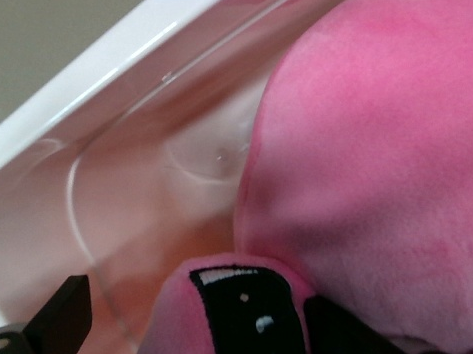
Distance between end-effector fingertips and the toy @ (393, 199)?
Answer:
The gap is 3.3 in.
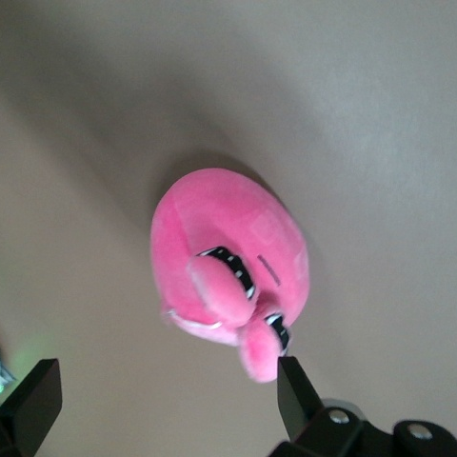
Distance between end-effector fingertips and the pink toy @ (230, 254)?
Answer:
The gap is 5.0 in.
